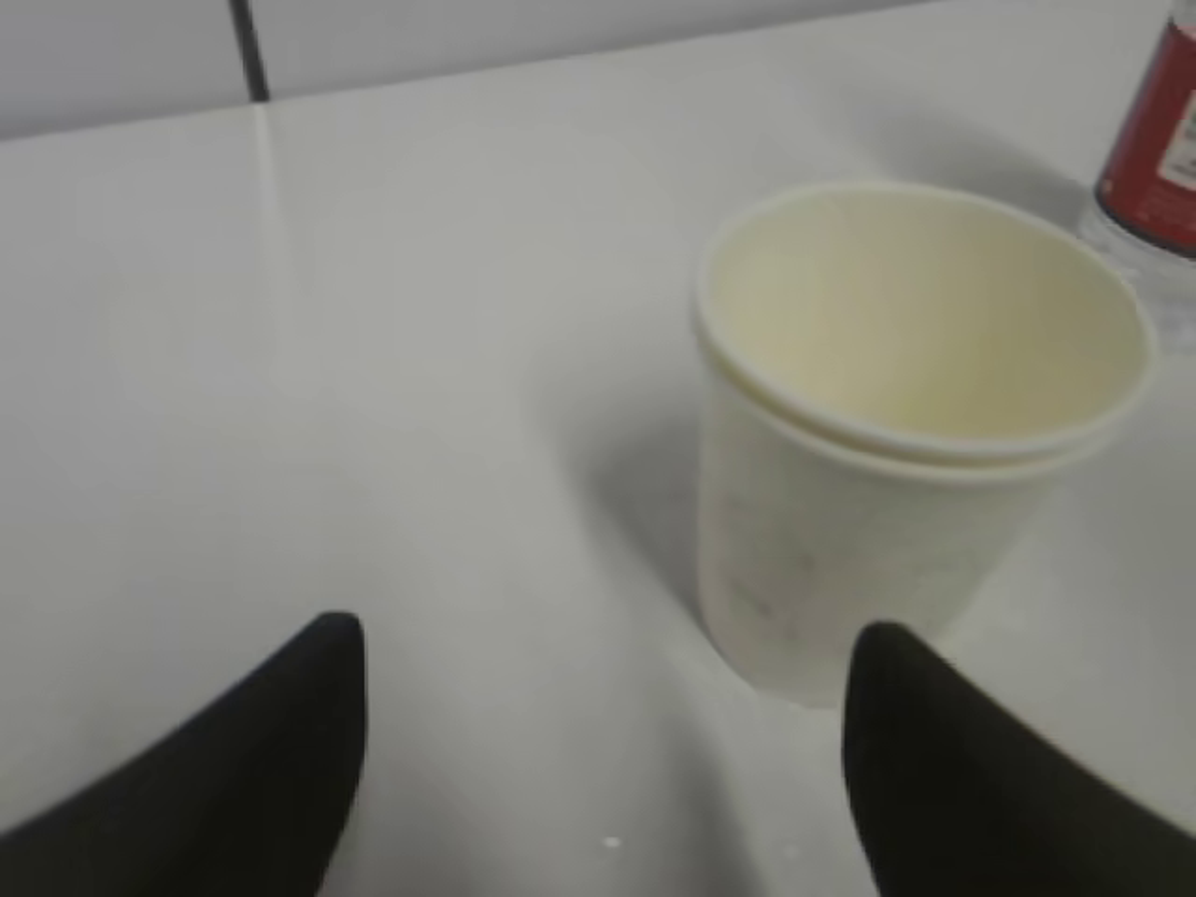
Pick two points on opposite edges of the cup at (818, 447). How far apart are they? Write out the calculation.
True size: about 9.6 cm
Edge pixels: (699, 585), (1022, 213)
Apparent size = sqrt((1022 - 699)^2 + (585 - 213)^2) = 493 px
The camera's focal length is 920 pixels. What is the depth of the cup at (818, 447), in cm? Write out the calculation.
Depth = focal length * true size / apparent size = 920 * 9.6 / 493 = 17.9 cm
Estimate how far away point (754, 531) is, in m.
0.163
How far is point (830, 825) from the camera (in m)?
0.167
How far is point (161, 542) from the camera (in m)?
0.214
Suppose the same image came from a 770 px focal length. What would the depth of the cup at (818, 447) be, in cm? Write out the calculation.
Depth = focal length * true size / apparent size = 770 * 9.6 / 493 = 15.0 cm
